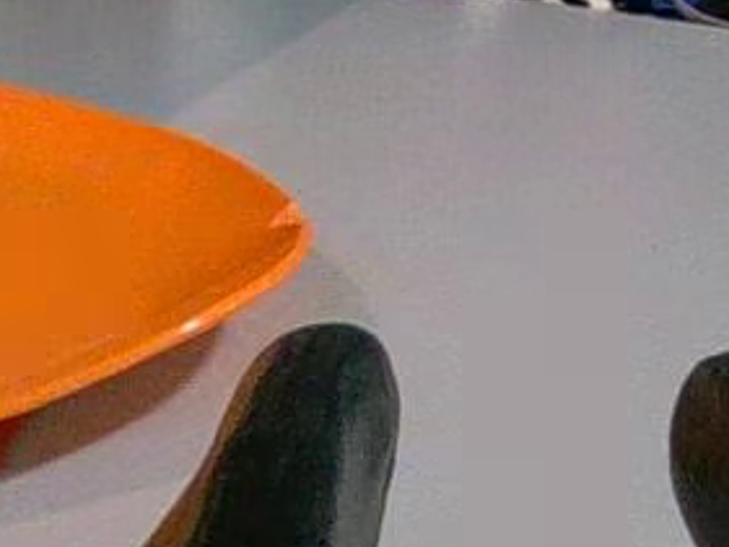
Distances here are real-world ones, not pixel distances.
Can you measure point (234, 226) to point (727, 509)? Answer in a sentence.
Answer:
Point (234, 226) and point (727, 509) sit about 22.3 centimeters from each other.
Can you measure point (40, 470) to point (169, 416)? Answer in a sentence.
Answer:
Point (40, 470) and point (169, 416) sit about 3.1 centimeters from each other.
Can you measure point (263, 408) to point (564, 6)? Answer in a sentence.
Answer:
Point (263, 408) and point (564, 6) sit about 73.1 centimeters from each other.
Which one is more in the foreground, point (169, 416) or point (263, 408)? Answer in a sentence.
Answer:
Looking at point (169, 416) and point (263, 408), the camera sits closer to point (263, 408).
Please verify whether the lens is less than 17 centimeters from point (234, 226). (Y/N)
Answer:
N
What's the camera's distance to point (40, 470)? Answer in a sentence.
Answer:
The camera sees point (40, 470) at a depth of 21.7 centimeters.
